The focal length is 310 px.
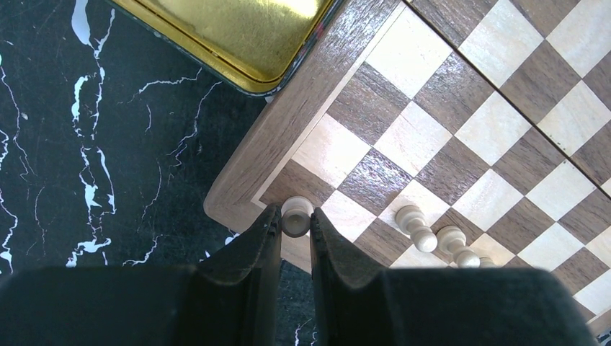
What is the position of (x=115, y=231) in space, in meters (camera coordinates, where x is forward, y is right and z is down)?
(0.203, -0.121, 0.036)

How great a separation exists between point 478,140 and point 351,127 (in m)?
0.067

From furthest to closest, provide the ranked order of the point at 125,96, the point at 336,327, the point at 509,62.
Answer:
the point at 125,96
the point at 509,62
the point at 336,327

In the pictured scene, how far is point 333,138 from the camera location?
0.518ft

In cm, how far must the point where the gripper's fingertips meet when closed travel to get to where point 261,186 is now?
2.8

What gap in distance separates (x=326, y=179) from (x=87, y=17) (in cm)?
14.6

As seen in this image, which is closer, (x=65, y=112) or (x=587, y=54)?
(x=587, y=54)

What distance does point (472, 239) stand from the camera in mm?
187

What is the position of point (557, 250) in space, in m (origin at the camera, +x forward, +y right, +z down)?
(0.193, 0.162, 0.047)

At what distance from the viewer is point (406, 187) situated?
17.1 centimetres

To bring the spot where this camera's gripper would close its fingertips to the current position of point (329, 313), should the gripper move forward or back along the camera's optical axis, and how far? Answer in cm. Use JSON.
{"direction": "back", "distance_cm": 9.8}

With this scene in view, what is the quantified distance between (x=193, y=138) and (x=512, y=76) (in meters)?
0.170

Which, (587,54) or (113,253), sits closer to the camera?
(587,54)

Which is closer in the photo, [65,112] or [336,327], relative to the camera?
[336,327]

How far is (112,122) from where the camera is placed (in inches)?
6.89

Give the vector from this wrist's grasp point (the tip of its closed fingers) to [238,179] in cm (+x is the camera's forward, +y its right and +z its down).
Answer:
(1.6, -3.0, -1.6)

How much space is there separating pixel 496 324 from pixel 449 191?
0.515 feet

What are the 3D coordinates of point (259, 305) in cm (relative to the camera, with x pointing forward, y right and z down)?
(6.4, -0.8, 2.7)

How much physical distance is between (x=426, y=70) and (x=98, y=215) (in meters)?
0.210

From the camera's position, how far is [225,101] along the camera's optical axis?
0.569ft

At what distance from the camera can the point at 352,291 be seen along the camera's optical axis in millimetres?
43

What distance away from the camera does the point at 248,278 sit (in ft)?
0.202

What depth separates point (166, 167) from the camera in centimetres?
18.7

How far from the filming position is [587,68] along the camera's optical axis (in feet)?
0.491

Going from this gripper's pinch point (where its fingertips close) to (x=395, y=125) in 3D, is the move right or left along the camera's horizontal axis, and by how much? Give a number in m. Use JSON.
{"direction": "right", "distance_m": 0.050}

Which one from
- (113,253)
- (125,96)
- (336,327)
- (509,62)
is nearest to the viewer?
(336,327)

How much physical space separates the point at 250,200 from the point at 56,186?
124 millimetres
